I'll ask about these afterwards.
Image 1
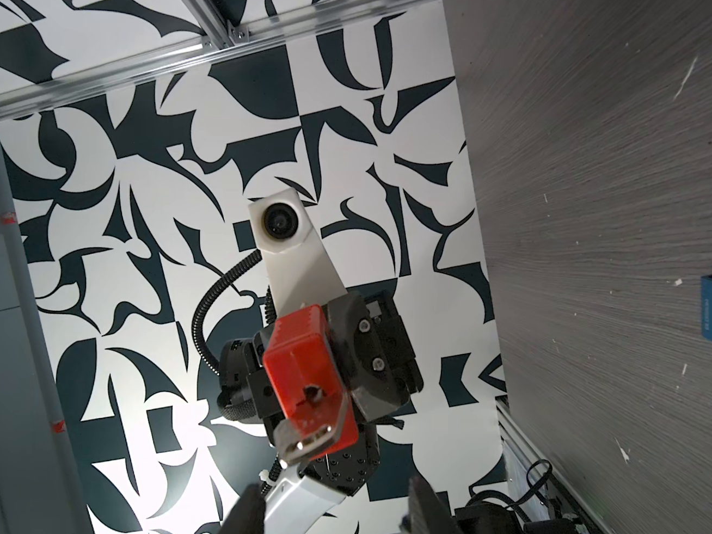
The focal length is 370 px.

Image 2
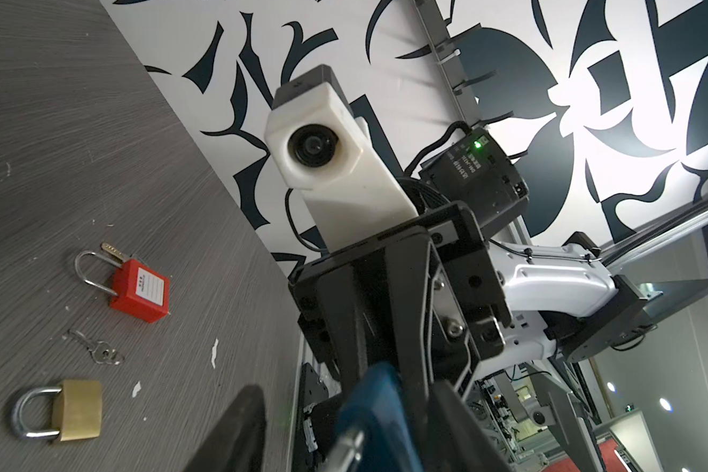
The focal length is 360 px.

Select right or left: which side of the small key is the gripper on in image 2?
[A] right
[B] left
A
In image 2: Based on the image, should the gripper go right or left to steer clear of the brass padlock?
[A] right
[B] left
A
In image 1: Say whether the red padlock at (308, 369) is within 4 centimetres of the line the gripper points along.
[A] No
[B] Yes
B
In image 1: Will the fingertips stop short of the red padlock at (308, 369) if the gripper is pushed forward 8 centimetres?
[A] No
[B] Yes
A
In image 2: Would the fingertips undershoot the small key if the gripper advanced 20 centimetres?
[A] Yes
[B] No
B
